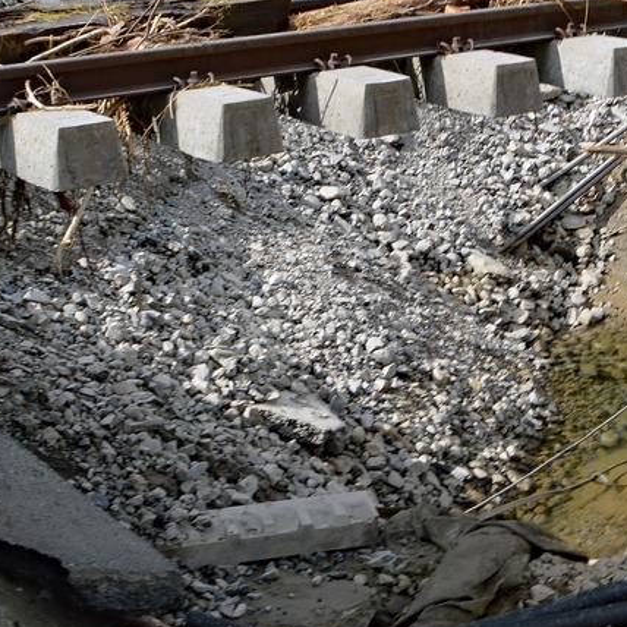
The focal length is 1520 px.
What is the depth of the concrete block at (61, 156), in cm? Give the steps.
Edges: (12, 150), (122, 150)
Real span ≈ 36.6 cm
Apparent span = 122 - 12 = 110 px
Distance = focal length * real span / apparent span = 1520 * 36.6 / 110 = 505.7 cm
